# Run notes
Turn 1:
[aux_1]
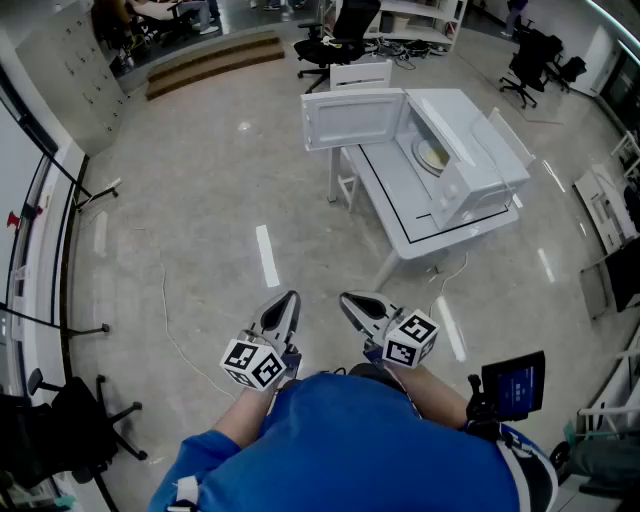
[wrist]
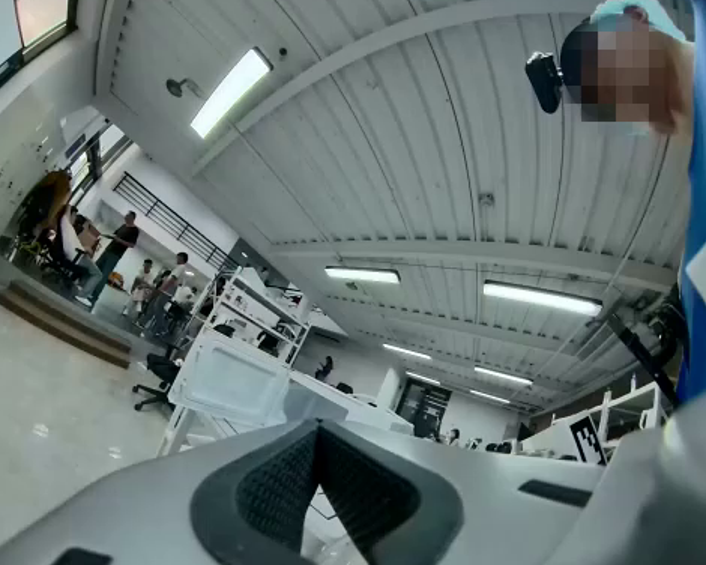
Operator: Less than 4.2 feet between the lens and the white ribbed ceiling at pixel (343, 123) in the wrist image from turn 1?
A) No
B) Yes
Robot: A
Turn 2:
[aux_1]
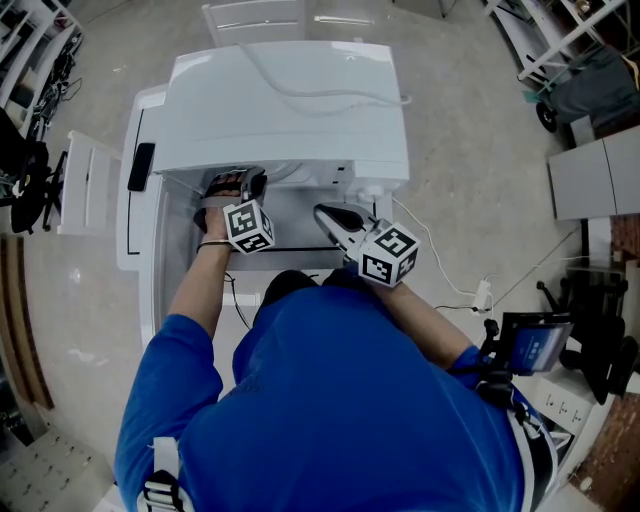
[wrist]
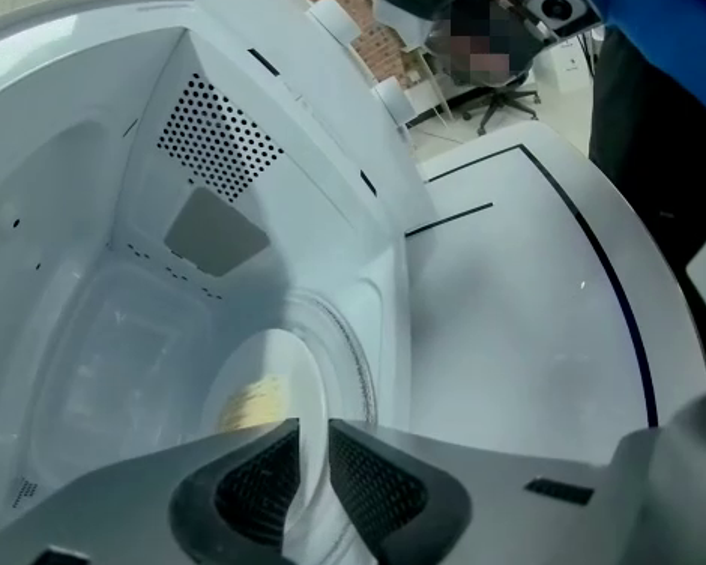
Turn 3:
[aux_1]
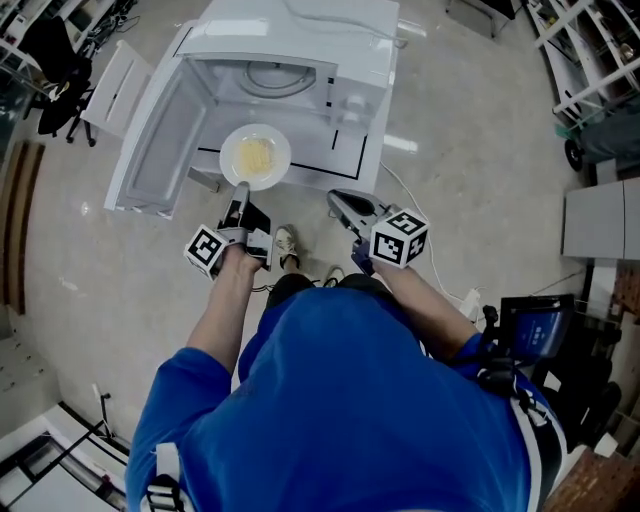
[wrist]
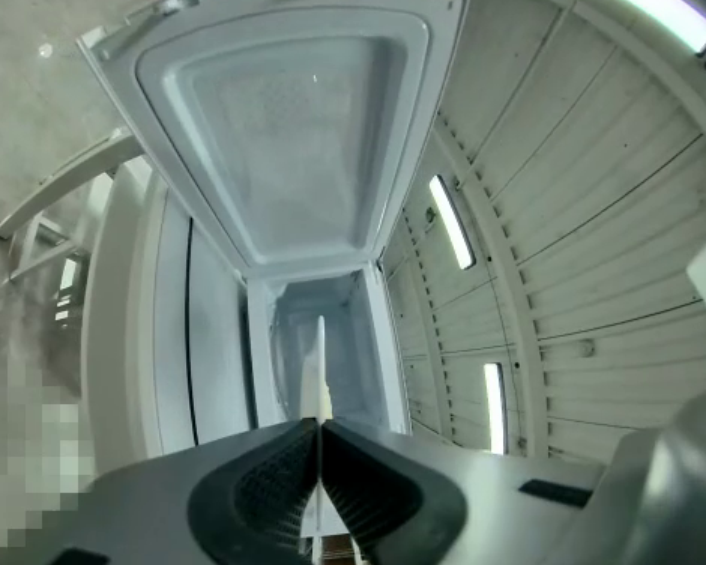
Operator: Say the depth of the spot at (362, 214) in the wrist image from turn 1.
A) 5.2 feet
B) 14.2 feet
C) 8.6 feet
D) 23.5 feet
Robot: C
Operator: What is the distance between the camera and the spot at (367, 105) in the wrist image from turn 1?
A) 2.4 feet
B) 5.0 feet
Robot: B
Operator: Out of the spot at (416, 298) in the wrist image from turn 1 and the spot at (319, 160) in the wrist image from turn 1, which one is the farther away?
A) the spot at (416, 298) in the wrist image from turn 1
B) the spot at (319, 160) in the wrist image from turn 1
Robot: A
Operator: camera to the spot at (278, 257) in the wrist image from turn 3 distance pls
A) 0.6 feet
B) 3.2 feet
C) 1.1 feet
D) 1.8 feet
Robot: C
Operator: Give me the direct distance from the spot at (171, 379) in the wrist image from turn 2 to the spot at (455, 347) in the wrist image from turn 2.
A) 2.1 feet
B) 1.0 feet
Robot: B
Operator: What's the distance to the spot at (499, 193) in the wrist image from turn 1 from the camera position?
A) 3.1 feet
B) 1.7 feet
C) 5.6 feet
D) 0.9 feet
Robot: C
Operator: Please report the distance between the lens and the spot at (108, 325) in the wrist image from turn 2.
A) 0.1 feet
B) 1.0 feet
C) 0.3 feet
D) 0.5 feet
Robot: D
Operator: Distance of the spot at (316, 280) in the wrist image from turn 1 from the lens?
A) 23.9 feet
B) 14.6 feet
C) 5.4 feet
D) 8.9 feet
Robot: B
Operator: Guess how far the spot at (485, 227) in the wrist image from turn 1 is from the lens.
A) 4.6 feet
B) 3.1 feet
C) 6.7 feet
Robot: C
